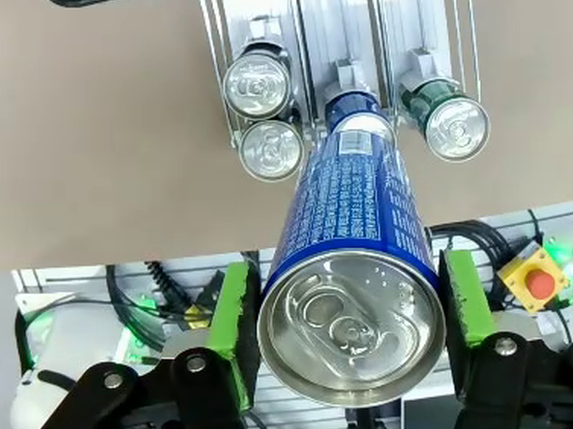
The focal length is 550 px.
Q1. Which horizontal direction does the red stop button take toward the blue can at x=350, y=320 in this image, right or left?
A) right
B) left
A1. B) left

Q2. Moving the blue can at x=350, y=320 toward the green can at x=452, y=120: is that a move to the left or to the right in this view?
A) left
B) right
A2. B) right

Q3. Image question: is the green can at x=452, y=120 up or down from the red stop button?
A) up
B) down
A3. A) up

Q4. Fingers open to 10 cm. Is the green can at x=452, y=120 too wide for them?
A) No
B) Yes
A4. A) No

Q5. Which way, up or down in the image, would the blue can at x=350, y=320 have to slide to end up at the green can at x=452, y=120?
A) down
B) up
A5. B) up

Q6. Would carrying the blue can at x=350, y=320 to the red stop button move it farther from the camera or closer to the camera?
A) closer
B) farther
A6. B) farther

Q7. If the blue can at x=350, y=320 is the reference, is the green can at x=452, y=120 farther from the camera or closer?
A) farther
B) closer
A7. A) farther

